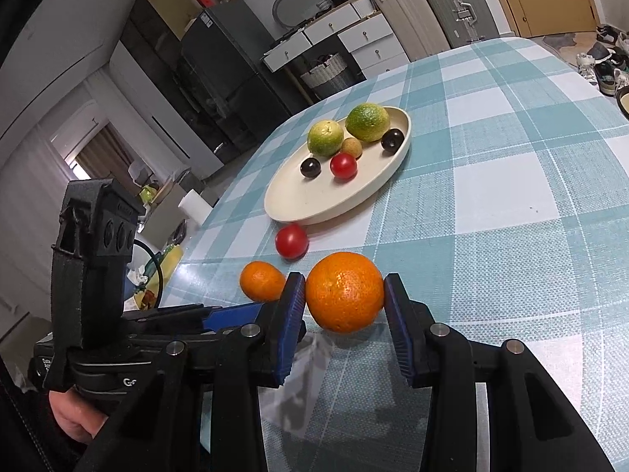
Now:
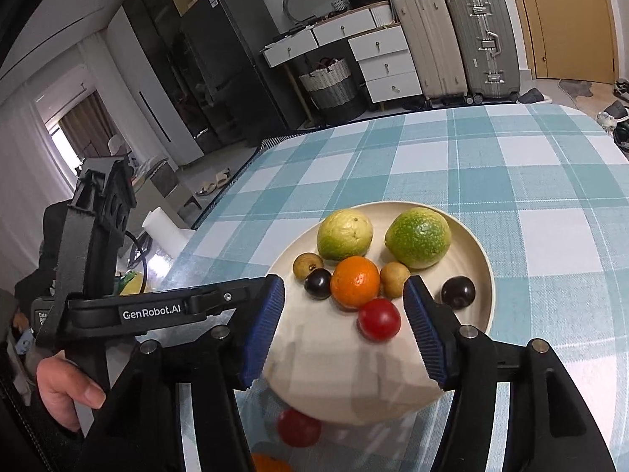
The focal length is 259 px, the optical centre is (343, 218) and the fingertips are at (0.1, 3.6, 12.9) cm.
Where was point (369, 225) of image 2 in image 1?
[338, 126]
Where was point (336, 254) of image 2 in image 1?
[318, 144]
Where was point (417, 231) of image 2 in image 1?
[360, 113]
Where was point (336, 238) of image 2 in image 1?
[317, 134]
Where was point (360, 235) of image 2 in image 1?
[332, 130]
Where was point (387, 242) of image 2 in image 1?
[346, 126]
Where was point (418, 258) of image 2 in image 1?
[362, 128]
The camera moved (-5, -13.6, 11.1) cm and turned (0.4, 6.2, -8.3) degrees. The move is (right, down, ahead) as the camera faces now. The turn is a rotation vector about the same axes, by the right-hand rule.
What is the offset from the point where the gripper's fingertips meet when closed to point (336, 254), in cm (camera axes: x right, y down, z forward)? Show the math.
Same point in image 1: (318, 144)
Lens distortion: small
With the camera's turn undone = (318, 144) rotated by (-0.4, -6.2, 8.3) degrees = (301, 140)
Parallax in y = 140 − 254 = -114 px
Pixels from centre = 140 − 218 = -78 px
Depth = (focal length × move down − pixels from centre × move ahead) ÷ parallax = (259 × (-13.6) − (-78) × 11.1) ÷ (-114) = (-3522.4 − (-865.8)) ÷ (-114) = -2656.6 ÷ (-114) = 23.3 cm
Right of the camera = (x − centre x) × depth ÷ focal length = (336 − 343) × 23.3 ÷ 259 = -0.6 cm
Down from the camera = (y − centre y) × depth ÷ focal length = (254 − 218) × 23.3 ÷ 259 = 3.2 cm
Offset = (right, down, depth) − fingertips = (-0.6, 3.2, 23.3) − (0.1, 3.6, 12.9) = (-0.7, -0.4, 10.4) cm
Between the fingers? no
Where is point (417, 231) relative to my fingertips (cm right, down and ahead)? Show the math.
Same point in image 1: (360, 113)
Lens distortion: too large to triangulate
Estimated depth ≈ 19.1 cm
Right of the camera = (x − centre x) × depth ÷ focal length = (417 − 343) × 19.1 ÷ 259 = 5.5 cm
Down from the camera = (y − centre y) × depth ÷ focal length = (231 − 218) × 19.1 ÷ 259 = 1.0 cm
Offset = (right, down, depth) − fingertips = (5.5, 1.0, 19.1) − (0.1, 3.6, 12.9) = (5.4, -2.6, 6.2) cm
Between the fingers? no
